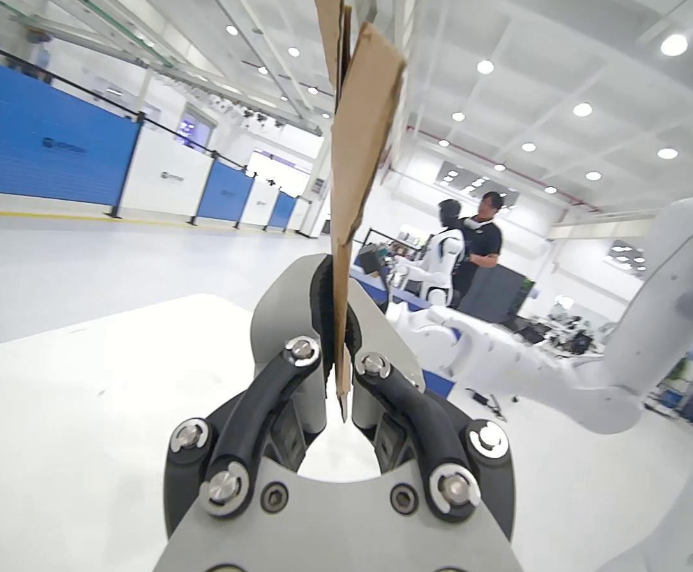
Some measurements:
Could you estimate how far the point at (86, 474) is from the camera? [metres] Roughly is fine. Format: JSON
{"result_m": 0.27}

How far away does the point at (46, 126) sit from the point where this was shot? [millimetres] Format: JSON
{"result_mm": 2145}

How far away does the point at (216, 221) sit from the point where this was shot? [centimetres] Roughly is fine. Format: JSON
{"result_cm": 471}

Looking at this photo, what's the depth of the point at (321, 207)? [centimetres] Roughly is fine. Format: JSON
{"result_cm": 661}

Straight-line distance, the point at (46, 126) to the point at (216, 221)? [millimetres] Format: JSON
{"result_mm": 2591}

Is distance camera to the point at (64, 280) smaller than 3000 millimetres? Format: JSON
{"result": true}

